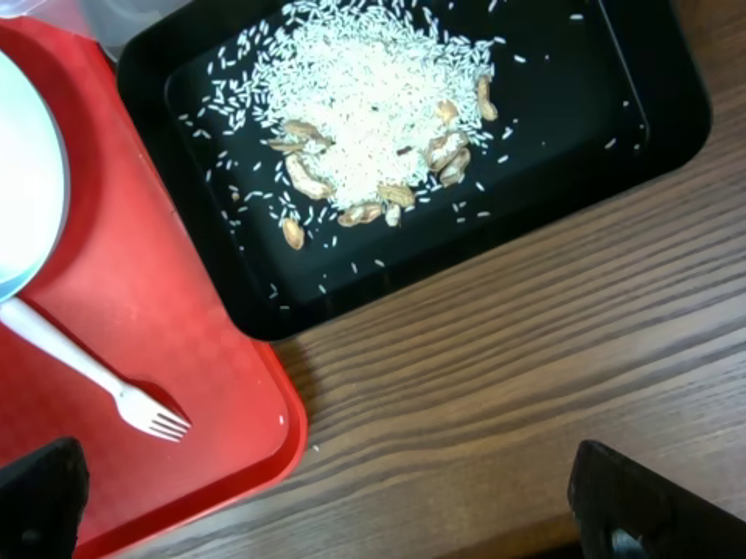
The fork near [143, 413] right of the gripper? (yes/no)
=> No.
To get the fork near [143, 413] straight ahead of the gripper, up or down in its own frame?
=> Down.
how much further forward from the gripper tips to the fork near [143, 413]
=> Roughly 20.4 cm.
